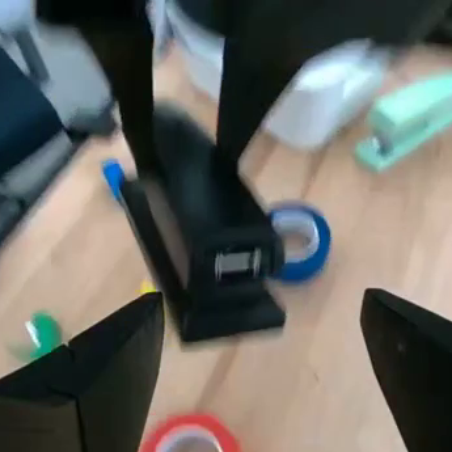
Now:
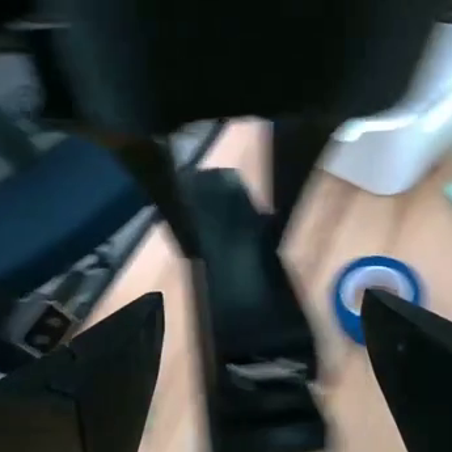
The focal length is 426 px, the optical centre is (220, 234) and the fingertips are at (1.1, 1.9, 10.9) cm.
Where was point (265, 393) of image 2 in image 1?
[230, 283]
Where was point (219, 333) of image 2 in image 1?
[186, 230]
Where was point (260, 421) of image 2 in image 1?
[224, 306]
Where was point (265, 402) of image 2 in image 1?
[229, 291]
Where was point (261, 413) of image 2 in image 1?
[225, 300]
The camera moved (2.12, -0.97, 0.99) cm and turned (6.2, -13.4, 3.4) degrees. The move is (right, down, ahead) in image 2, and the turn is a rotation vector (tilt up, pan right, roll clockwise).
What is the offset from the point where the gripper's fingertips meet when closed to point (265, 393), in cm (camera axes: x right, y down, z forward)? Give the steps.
Match in image 1: (230, 283)
Lens distortion: small
Without the rotation = (230, 283) rotated by (-6.2, 13.4, -3.4) degrees = (338, 329)
Shift in x = 338 - 265 = 73 px
Pixels from centre = 338 - 220 = 118 px
Depth = (focal length × move right - pixels from centre × move ahead) / shift = (426 × 2.12 - 118 × 0.99) / 73 = (903.12 - 116.82) / 73 = 786.3 / 73 = 10.8 cm
Right of the camera = (x - centre x) × depth / focal length = (265 - 220) × 10.8 / 426 = 1.1 cm
Down from the camera = (y - centre y) × depth / focal length = (393 - 234) × 10.8 / 426 = 4.0 cm
Offset = (right, down, depth) - fingertips = (1.1, 4.0, 10.8) - (1.1, 1.9, 10.9) = (0.0, 2.1, -0.1) cm
Between the fingers? no
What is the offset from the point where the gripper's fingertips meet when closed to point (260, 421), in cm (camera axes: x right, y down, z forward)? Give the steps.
Match in image 1: (224, 306)
Lens distortion: small
Without the rotation = (224, 306) rotated by (-6.2, 13.4, -3.4) degrees = (333, 354)
Shift in x = 333 - 260 = 73 px
Pixels from centre = 333 - 220 = 113 px
Depth = (focal length × move right - pixels from centre × move ahead) / shift = (426 × 2.12 - 113 × 0.99) / 73 = (903.12 - 111.87) / 73 = 791.25 / 73 = 10.8 cm
Right of the camera = (x - centre x) × depth / focal length = (260 - 220) × 10.8 / 426 = 1.0 cm
Down from the camera = (y - centre y) × depth / focal length = (421 - 234) × 10.8 / 426 = 4.7 cm
Offset = (right, down, depth) - fingertips = (1.0, 4.7, 10.8) - (1.1, 1.9, 10.9) = (-0.1, 2.8, -0.1) cm
Between the fingers? no
